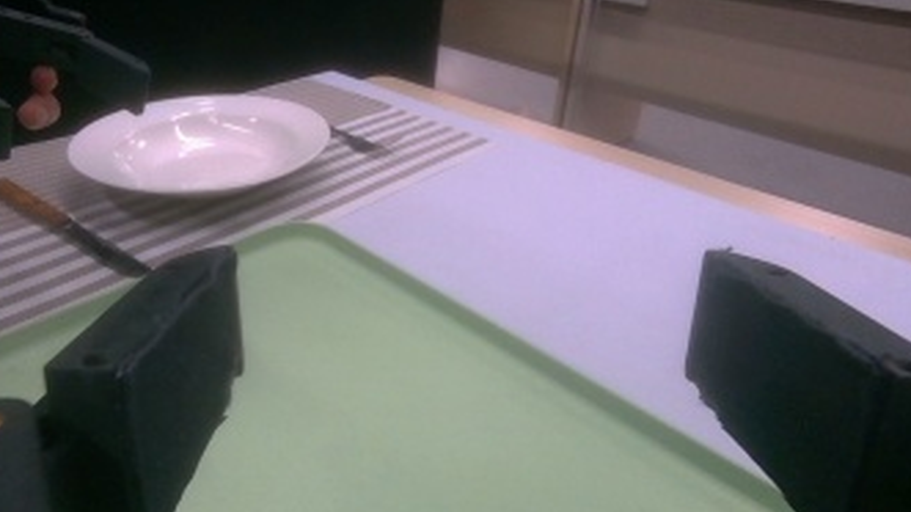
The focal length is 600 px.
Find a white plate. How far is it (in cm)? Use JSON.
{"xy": [196, 141], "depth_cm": 55.5}
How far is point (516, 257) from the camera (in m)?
0.440
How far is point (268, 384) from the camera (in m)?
0.321
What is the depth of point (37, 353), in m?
0.325
